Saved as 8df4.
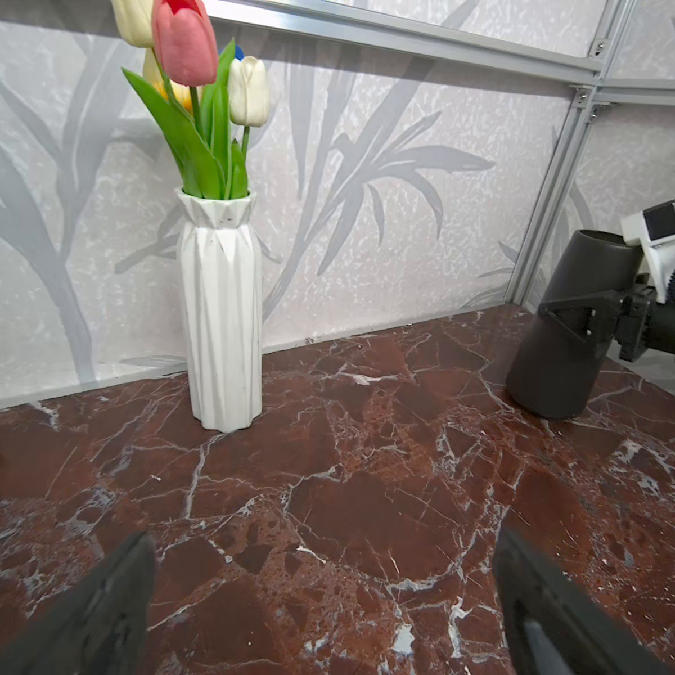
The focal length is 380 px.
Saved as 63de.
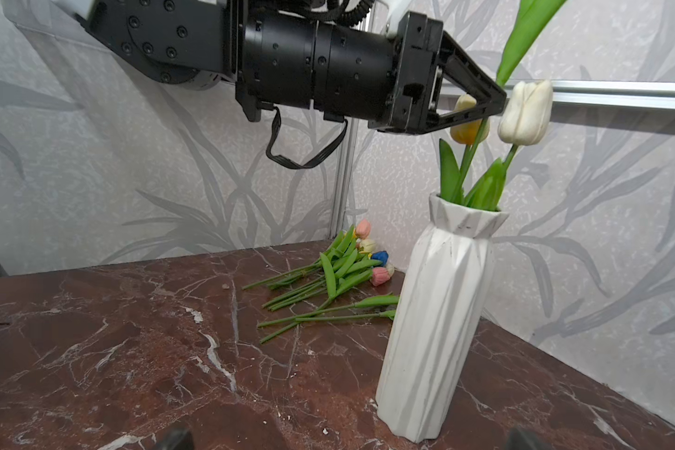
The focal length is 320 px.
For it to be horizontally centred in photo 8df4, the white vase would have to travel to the right.
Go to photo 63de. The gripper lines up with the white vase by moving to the right.
